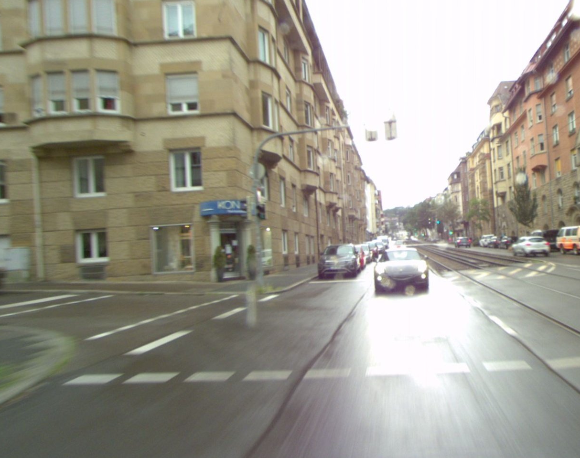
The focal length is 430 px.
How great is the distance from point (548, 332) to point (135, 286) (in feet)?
56.9

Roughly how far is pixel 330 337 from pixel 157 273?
14.2m

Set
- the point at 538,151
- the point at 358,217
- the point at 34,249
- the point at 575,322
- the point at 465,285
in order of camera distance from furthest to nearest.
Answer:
the point at 358,217 → the point at 538,151 → the point at 34,249 → the point at 465,285 → the point at 575,322

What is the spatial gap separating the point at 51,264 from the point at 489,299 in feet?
59.8

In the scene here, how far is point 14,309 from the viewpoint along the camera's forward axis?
47.1 feet

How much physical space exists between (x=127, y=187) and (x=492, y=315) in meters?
16.4

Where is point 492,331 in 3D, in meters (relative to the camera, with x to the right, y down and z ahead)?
(3.67, 1.86, 7.18)

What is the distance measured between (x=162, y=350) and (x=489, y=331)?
5637mm

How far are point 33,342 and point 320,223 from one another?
29.2 meters

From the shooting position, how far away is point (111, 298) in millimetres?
16269

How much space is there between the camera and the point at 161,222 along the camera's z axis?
2010 cm

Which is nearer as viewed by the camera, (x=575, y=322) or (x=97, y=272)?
(x=575, y=322)

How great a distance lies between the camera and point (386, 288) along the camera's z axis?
1298 centimetres

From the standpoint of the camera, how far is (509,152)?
5701 cm

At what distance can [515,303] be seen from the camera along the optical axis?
31.9 ft

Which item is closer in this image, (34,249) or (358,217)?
(34,249)

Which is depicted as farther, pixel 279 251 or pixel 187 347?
pixel 279 251

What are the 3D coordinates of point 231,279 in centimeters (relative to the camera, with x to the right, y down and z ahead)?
(-219, 220, 1979)

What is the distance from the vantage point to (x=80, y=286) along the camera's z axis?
1962 cm

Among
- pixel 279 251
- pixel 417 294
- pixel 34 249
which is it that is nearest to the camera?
pixel 417 294

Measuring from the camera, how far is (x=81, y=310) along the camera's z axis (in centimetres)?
1347

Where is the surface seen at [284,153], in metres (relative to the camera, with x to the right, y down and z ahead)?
(0.03, -4.49, 27.08)

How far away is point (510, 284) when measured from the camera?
13096 mm
